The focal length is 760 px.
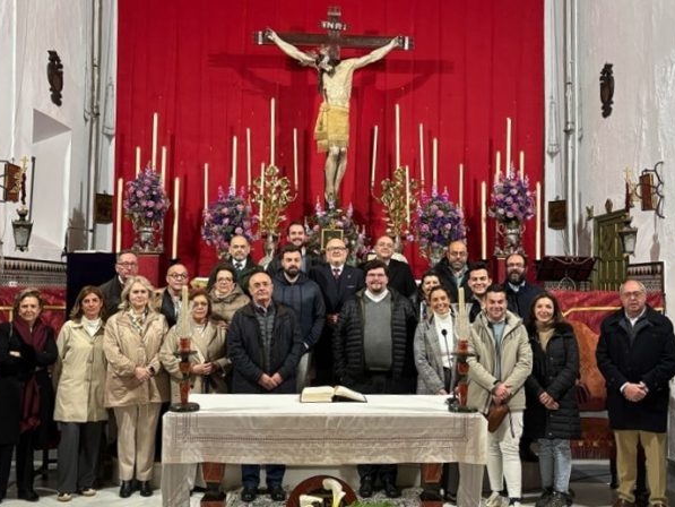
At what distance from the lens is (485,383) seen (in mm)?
4693

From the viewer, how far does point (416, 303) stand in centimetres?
554

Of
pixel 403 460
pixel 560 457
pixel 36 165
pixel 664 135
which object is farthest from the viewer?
pixel 36 165

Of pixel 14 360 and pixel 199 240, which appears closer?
pixel 14 360

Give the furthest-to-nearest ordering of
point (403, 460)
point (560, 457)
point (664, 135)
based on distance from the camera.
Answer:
point (664, 135) > point (560, 457) > point (403, 460)

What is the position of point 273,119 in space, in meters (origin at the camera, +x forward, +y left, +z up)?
(8.47, 0.72, 1.49)

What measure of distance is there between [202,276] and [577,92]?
15.6 ft

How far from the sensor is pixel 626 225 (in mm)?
6686

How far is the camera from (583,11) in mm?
8614

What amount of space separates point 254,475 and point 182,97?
5256mm

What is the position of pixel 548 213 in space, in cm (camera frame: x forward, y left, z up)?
(886, -247, 47)

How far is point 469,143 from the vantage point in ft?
29.4

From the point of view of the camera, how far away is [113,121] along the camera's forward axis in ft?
29.1

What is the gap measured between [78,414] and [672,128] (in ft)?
17.1

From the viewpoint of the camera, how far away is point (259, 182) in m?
7.70

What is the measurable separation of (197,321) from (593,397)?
9.58ft

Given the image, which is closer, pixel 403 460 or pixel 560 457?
pixel 403 460

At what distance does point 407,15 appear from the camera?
9.03 meters

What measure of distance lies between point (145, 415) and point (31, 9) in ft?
14.0

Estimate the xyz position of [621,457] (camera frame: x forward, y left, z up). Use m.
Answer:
(4.82, -1.80, -1.30)

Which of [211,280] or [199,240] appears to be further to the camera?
[199,240]

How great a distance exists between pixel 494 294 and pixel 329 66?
13.5 ft

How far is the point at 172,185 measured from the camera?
8.86m
